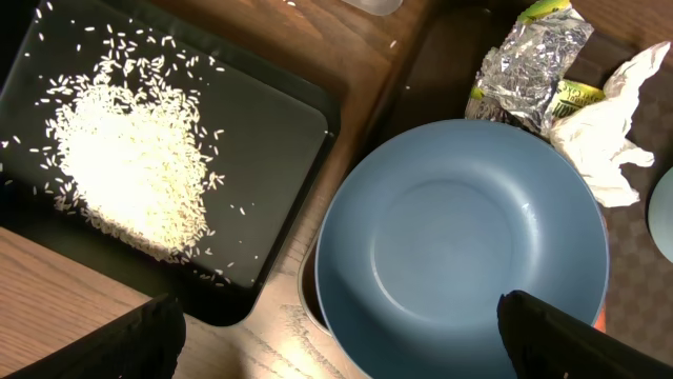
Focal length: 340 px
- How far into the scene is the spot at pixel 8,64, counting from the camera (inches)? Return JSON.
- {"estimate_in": 10.4}
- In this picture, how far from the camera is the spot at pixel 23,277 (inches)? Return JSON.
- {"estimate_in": 11.2}
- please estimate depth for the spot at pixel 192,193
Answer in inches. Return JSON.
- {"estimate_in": 10.8}
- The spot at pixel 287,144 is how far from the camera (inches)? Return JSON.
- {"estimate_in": 10.7}
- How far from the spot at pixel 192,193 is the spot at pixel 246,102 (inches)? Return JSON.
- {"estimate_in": 3.3}
